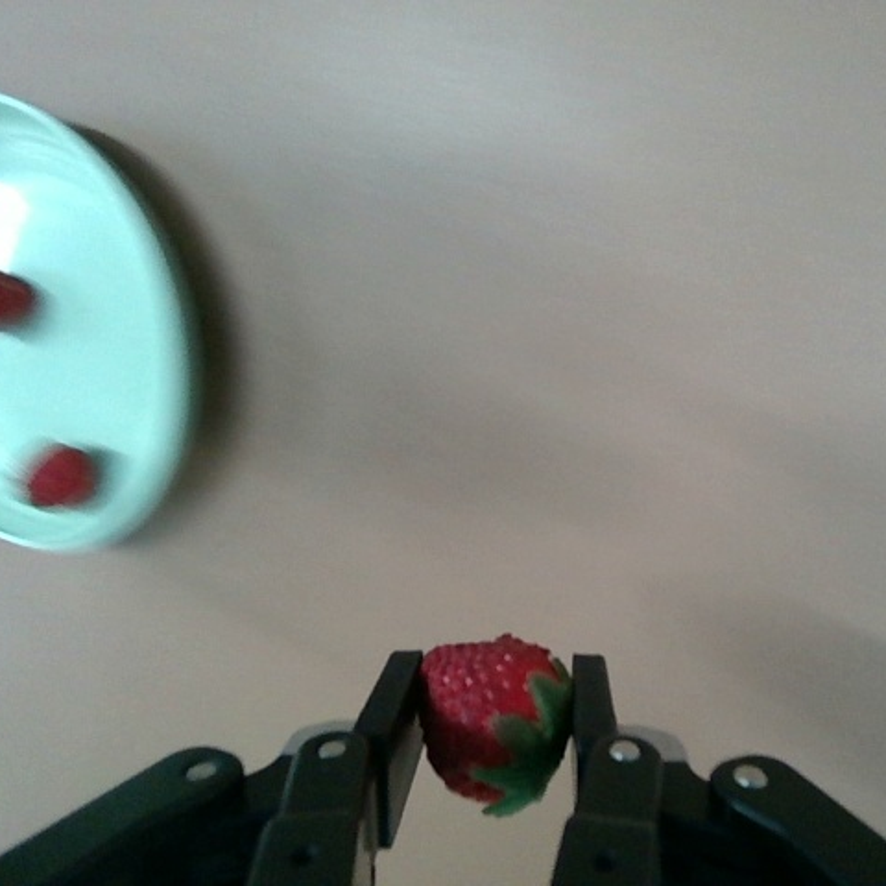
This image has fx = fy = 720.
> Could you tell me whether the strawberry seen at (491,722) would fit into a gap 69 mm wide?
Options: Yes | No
Yes
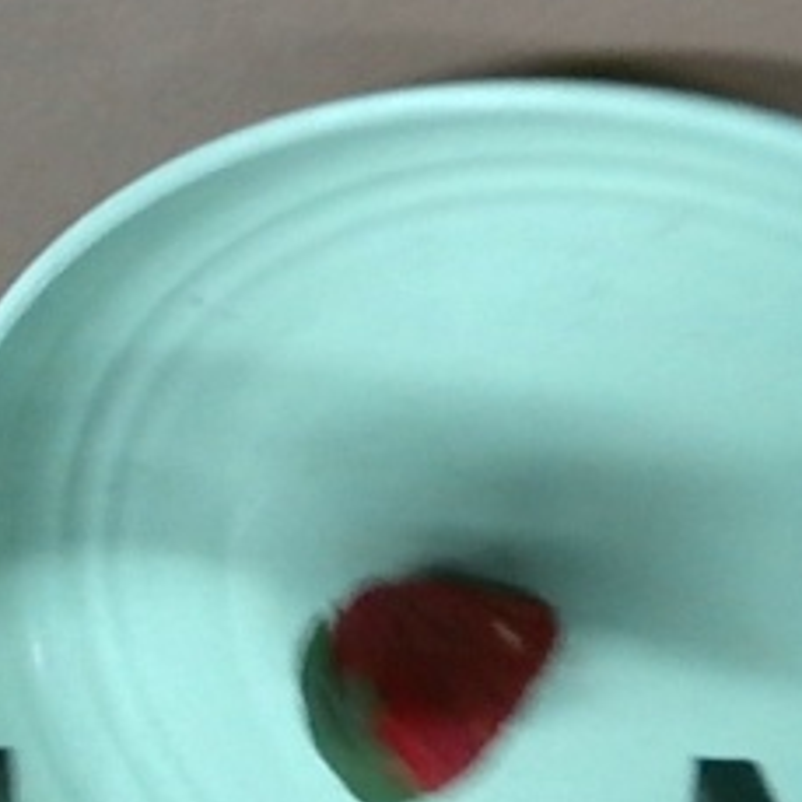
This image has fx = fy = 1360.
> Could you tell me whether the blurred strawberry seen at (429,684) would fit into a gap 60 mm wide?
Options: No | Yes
Yes
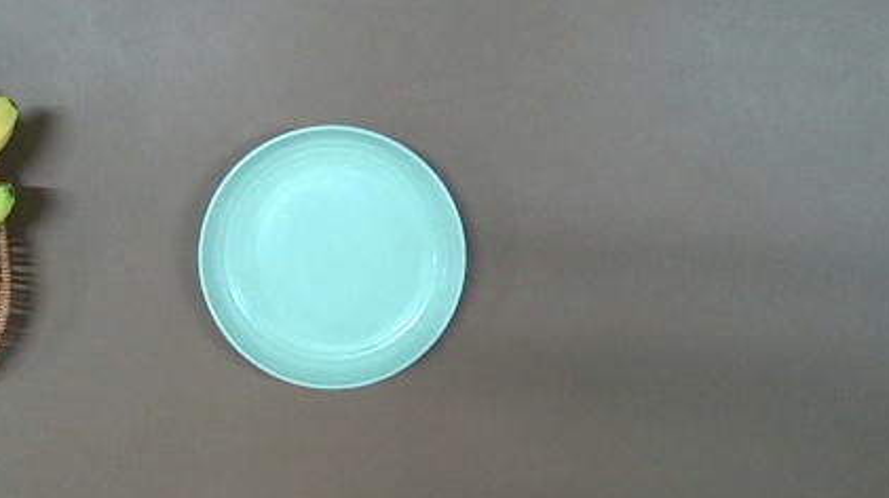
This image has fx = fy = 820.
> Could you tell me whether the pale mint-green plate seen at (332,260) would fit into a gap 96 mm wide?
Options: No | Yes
No
